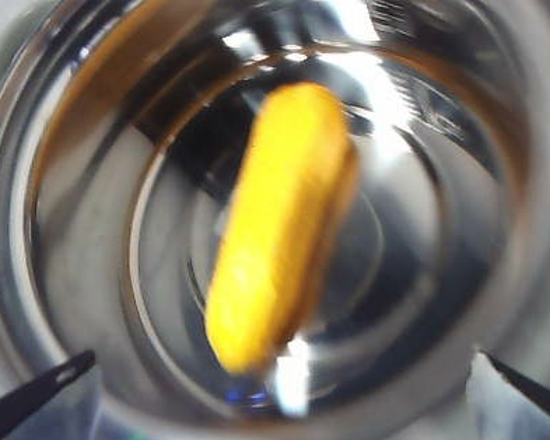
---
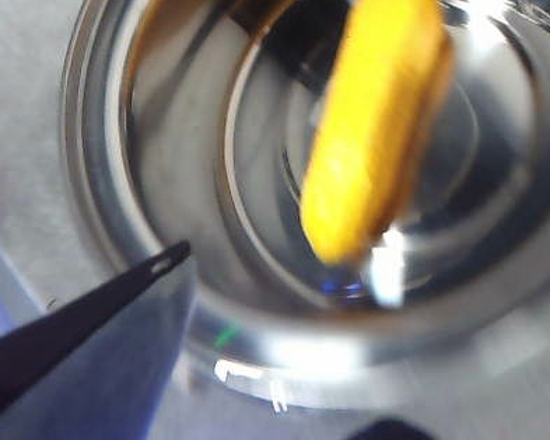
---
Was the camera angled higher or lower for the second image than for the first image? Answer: lower
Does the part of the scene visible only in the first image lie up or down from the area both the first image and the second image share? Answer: up
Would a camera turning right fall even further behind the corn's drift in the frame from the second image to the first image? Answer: yes
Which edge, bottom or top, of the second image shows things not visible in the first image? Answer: bottom
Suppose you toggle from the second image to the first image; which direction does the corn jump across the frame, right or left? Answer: left
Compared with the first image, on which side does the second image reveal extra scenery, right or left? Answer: left
